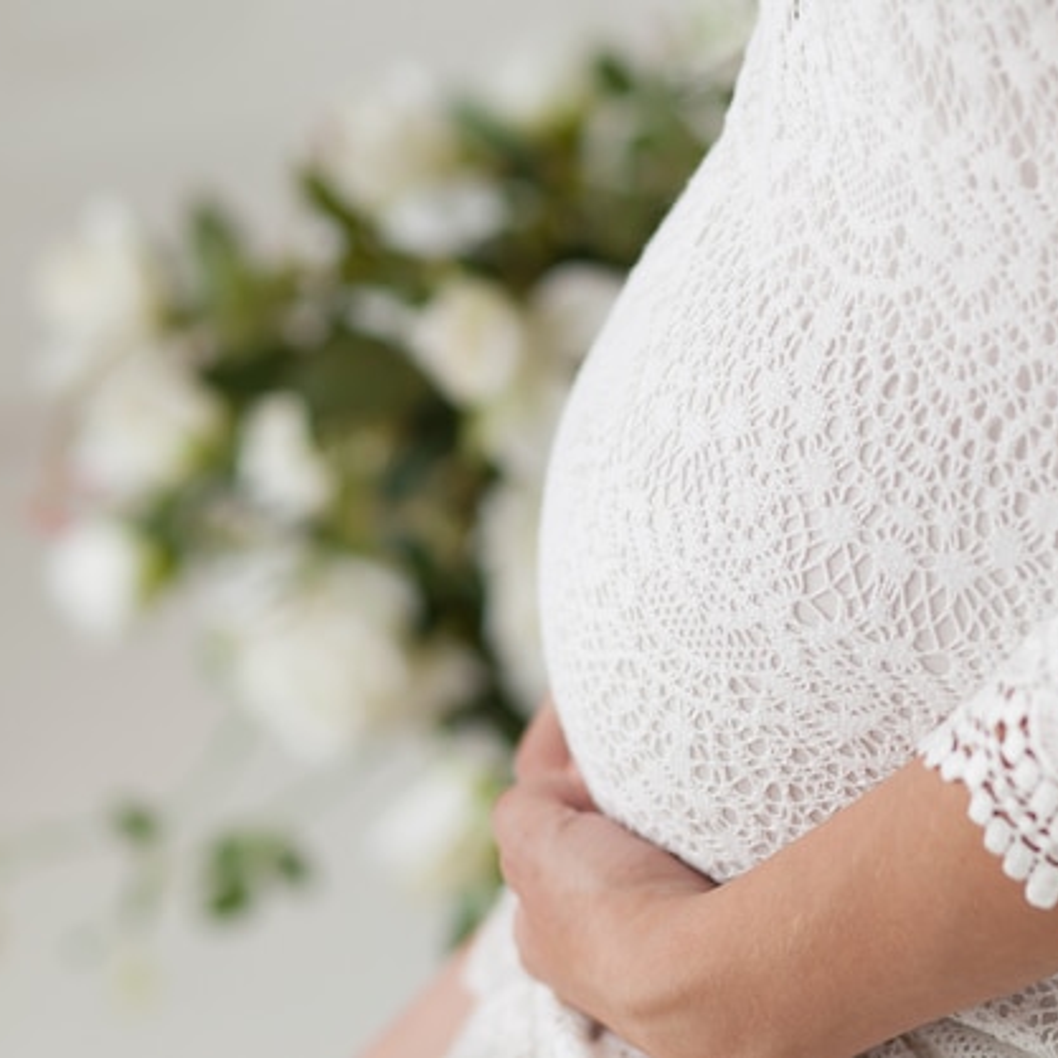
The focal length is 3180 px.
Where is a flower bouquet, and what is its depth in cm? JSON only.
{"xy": [359, 430], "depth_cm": 149.9}
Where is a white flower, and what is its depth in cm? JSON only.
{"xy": [328, 653], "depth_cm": 148.8}
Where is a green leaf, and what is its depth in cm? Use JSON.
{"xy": [359, 384], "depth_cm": 149.5}
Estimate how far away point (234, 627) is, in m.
1.537
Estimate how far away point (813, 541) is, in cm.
96.3
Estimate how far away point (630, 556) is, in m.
0.996
